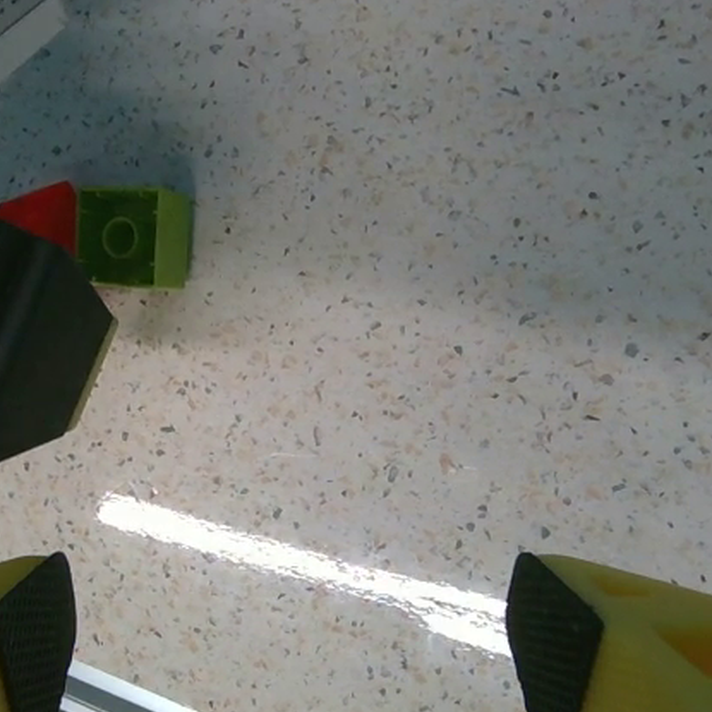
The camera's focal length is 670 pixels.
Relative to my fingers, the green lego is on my left.
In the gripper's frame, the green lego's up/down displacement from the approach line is 0.008 meters up.
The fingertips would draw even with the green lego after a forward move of 0.140 meters.
